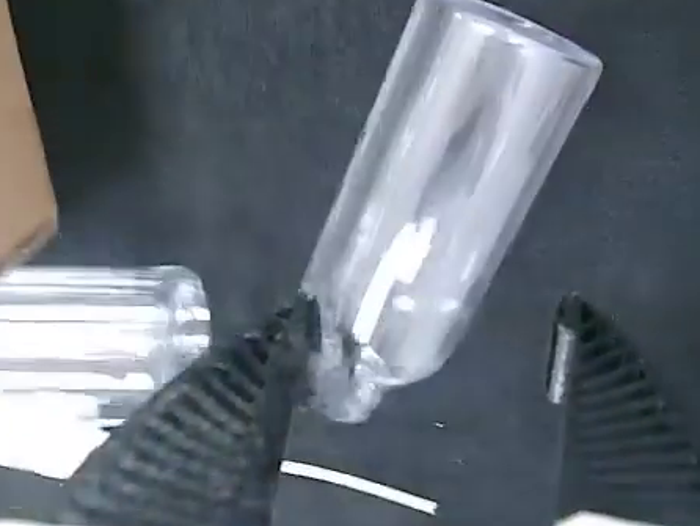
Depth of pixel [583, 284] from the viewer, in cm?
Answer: roughly 19.9 cm
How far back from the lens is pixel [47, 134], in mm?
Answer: roughly 196 mm
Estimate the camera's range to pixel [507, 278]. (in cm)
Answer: roughly 20.0 cm
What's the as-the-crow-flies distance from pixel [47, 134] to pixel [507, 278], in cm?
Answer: roughly 13.3 cm
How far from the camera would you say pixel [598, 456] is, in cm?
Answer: roughly 9.2 cm
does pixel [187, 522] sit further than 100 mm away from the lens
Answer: no
